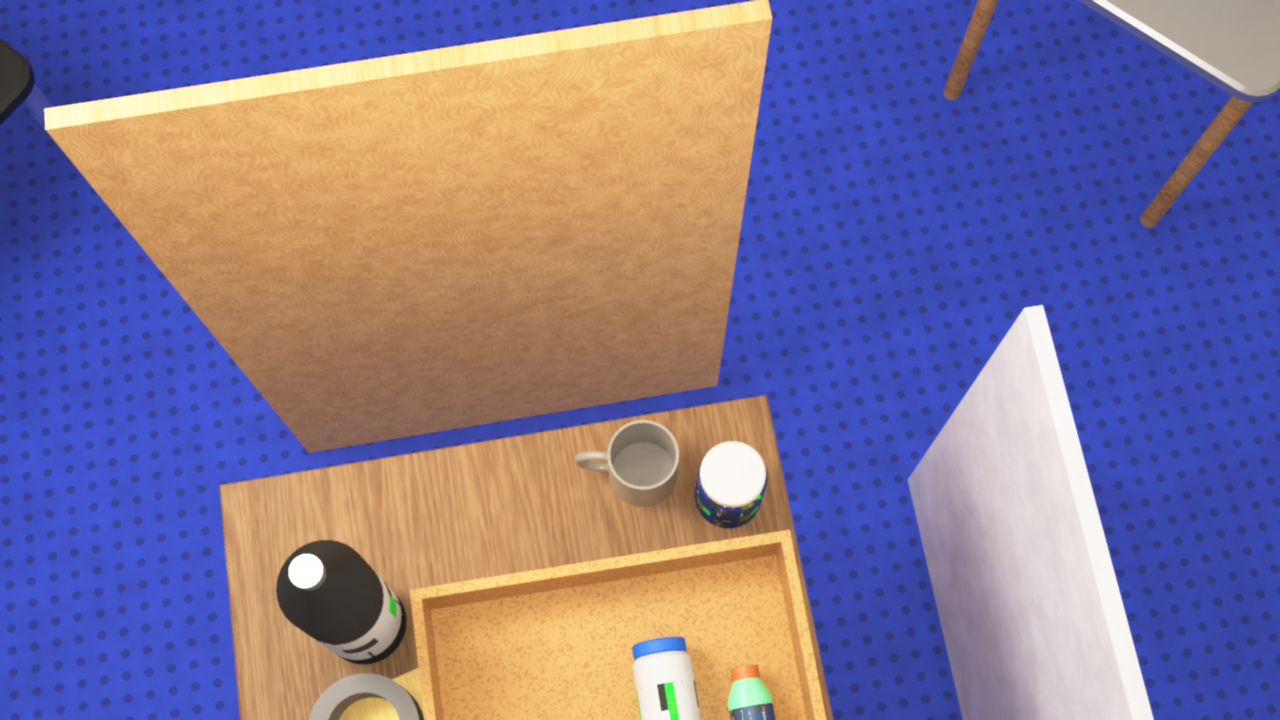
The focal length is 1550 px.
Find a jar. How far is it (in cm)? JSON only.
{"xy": [730, 484], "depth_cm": 160.1}
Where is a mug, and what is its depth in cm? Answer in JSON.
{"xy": [638, 463], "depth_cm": 171.8}
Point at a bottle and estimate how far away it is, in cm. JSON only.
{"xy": [749, 695], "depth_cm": 159.5}
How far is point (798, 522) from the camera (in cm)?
234.7
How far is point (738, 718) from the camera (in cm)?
159.5
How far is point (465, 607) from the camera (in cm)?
167.0
